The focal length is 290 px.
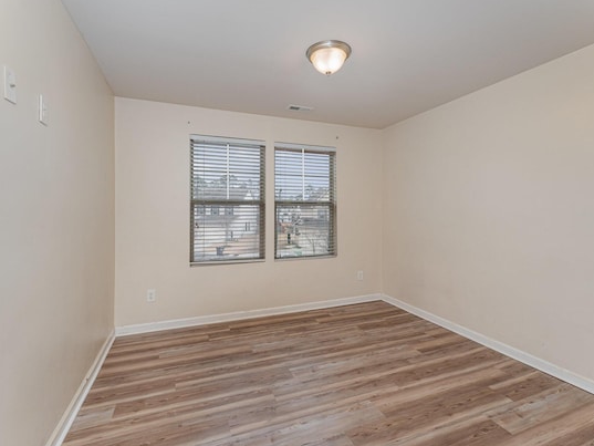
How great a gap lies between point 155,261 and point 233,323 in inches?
43.4

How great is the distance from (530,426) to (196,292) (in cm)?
296

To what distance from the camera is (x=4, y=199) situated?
3.67 ft

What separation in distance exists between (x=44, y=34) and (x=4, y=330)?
1.39 meters

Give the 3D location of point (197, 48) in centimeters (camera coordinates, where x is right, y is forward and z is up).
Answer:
(-72, 210, 126)

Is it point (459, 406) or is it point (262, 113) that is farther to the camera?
point (262, 113)

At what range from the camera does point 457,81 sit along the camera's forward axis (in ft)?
8.78

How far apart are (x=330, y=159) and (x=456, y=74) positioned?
68.8 inches

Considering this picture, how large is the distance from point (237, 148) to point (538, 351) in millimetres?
3449

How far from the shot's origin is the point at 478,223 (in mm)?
2901

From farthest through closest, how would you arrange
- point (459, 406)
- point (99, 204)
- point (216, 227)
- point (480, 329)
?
point (216, 227), point (480, 329), point (99, 204), point (459, 406)

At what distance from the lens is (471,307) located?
2.98 m

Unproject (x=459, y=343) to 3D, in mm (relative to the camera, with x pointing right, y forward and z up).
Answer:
(1569, 2873, -1163)

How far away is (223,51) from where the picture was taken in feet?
7.05

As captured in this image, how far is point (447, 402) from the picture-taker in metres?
1.98

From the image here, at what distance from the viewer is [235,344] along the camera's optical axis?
2.82m

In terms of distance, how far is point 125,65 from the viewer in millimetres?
2336

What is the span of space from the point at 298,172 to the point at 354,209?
0.95 m

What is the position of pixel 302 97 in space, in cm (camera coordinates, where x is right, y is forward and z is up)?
(5, 300, 128)

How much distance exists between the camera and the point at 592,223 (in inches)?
83.1

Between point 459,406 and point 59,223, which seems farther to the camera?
point 459,406

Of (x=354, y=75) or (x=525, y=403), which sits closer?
(x=525, y=403)

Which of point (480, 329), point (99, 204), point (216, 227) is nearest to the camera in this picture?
point (99, 204)
